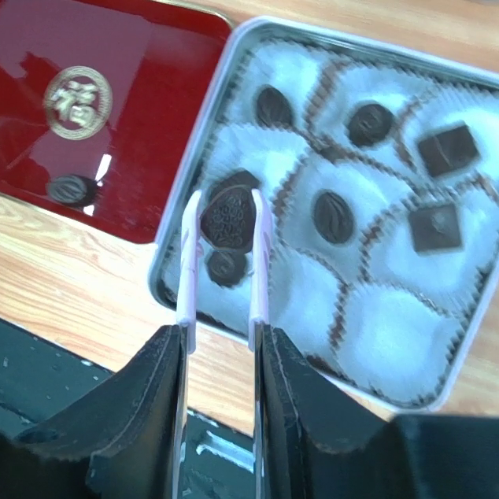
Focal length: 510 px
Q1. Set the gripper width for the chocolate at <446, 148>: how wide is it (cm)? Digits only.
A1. 3.1

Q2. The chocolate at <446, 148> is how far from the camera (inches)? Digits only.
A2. 11.5

